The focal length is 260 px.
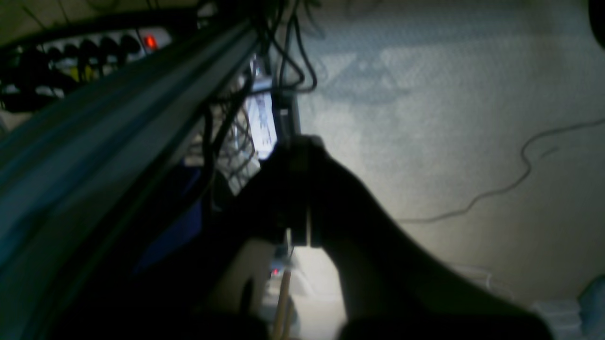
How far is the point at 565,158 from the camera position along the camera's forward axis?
0.35 metres
